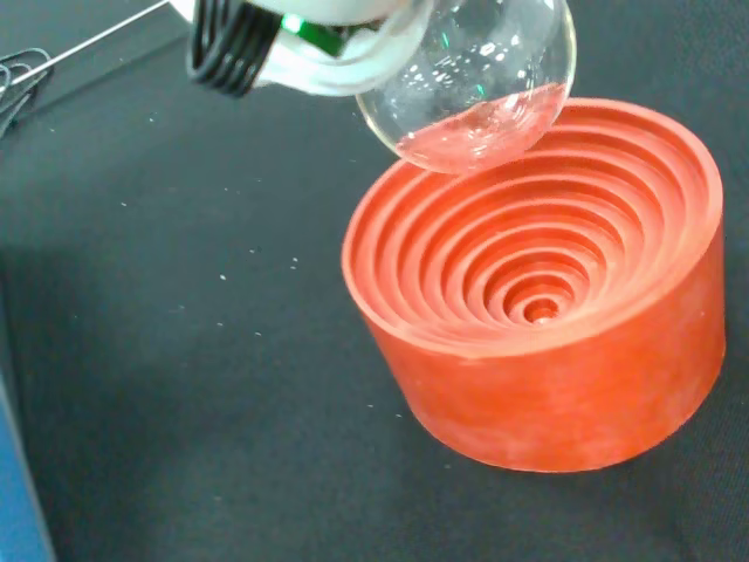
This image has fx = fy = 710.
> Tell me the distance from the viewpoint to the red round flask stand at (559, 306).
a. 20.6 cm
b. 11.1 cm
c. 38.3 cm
a. 20.6 cm
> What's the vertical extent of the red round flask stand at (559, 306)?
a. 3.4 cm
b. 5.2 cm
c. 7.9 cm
b. 5.2 cm
